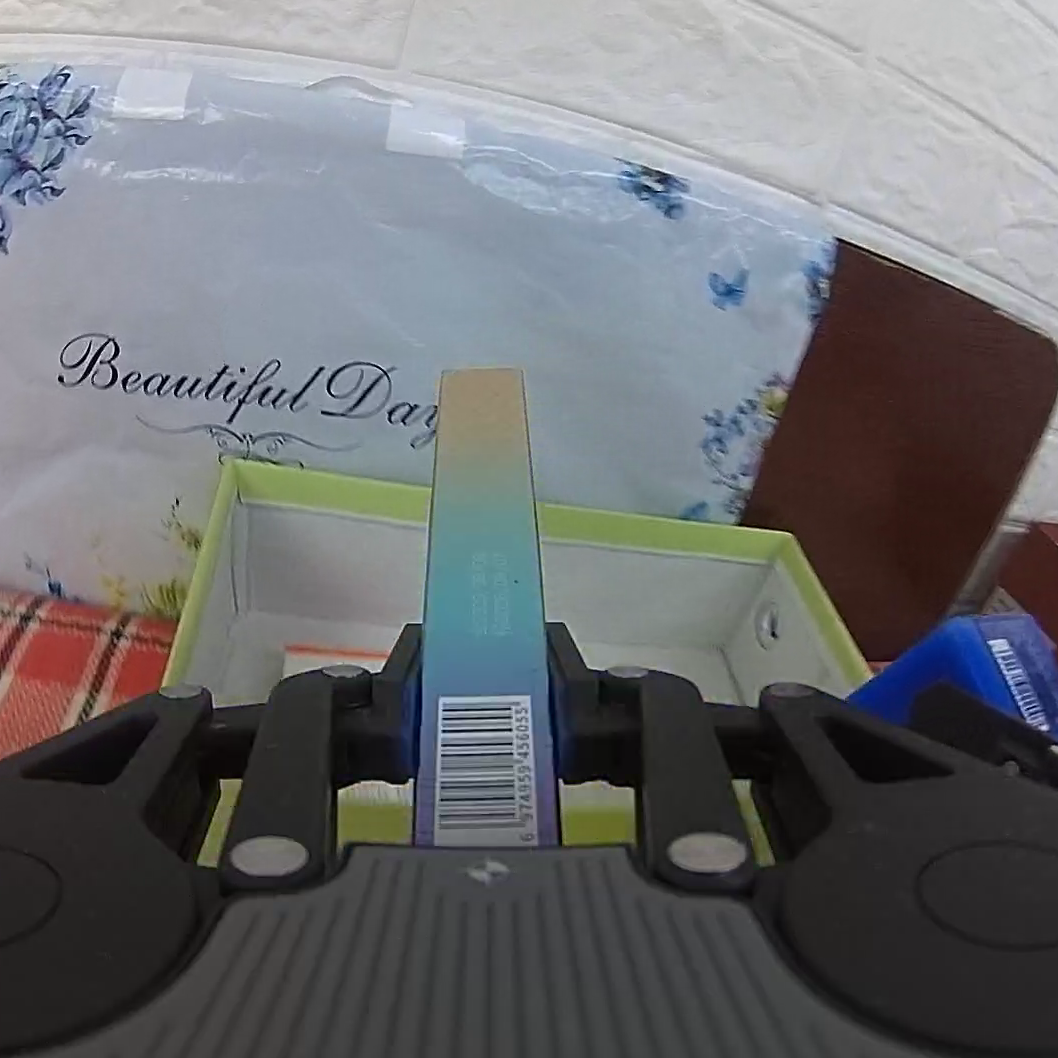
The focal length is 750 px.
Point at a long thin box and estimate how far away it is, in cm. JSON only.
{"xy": [482, 542], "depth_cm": 13.8}
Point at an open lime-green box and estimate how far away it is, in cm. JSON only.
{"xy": [798, 572], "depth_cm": 34.7}
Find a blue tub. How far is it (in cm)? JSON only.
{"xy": [986, 671], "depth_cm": 15.8}
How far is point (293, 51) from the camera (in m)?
0.255
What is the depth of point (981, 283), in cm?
34.2
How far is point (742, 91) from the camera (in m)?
0.283
